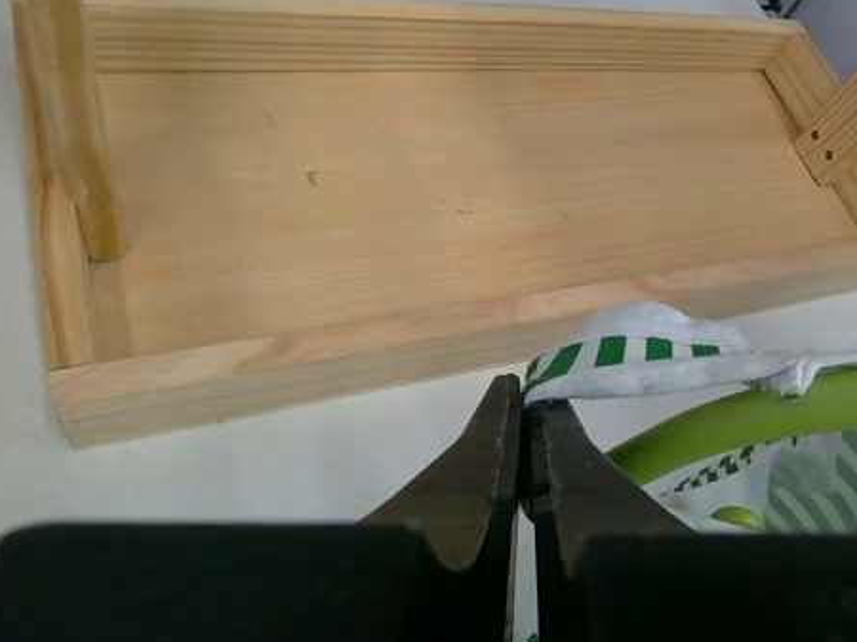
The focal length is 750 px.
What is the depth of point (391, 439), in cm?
38.0
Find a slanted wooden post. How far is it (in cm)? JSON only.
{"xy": [61, 39], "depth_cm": 26.2}
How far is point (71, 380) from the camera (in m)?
0.291
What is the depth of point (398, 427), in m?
0.384
